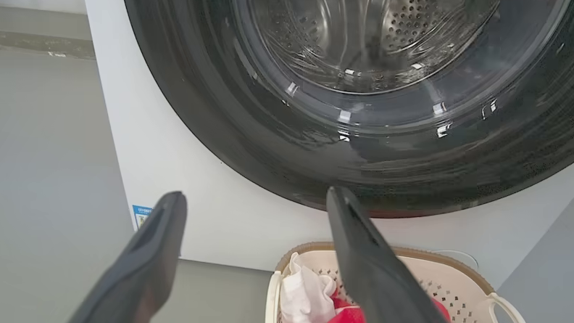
| pixel 172,318 to pixel 258,26 depth separation | 0.172 m. |
| pixel 271,81 depth from viewpoint | 0.369 m. |
| pixel 111,197 depth estimate | 0.665 m. |
| pixel 200,27 range from camera | 0.314 m. |
